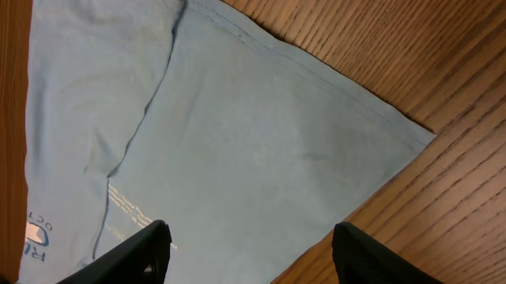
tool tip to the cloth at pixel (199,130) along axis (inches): 6
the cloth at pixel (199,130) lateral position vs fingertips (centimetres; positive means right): -5
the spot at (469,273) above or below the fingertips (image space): below
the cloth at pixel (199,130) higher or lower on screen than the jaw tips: higher
